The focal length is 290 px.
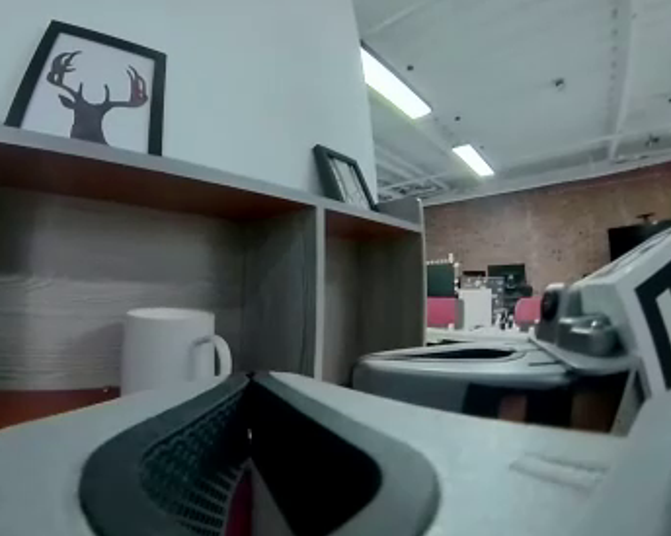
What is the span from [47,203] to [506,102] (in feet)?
12.017

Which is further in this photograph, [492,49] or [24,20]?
[492,49]

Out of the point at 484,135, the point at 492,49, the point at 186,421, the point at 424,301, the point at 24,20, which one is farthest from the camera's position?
the point at 484,135

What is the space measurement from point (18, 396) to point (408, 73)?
2.951m

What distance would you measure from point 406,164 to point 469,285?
2.498 m

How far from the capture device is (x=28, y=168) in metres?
0.132

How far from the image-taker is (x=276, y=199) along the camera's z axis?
269 millimetres

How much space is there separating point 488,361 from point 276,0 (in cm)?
67.5

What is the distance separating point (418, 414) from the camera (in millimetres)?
82

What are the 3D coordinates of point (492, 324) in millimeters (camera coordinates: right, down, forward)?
(1323, 484, 2469)

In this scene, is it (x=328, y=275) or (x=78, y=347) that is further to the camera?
(x=328, y=275)

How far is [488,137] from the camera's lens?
11.501 ft

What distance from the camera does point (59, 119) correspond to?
6.61 inches

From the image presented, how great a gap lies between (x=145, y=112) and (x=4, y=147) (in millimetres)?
174

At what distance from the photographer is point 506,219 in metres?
4.654

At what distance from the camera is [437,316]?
2432mm

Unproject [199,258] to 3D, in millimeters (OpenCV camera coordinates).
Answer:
(-162, -9, 330)

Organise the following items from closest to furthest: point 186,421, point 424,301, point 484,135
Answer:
1. point 186,421
2. point 424,301
3. point 484,135

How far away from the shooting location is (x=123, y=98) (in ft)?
0.731

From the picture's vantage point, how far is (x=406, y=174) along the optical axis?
454.7 cm

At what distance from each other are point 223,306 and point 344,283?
0.771 feet

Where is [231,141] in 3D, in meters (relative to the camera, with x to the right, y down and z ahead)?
(-0.139, -0.176, 0.363)

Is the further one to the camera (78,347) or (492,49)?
(492,49)
